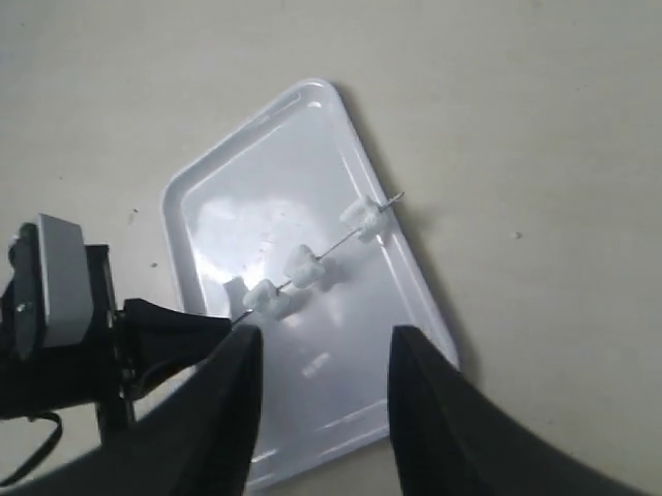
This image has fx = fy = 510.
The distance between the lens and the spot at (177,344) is 31 centimetres.
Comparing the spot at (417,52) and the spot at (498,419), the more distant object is the spot at (417,52).
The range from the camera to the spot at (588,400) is 26 centimetres.
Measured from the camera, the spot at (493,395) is 28 centimetres away.
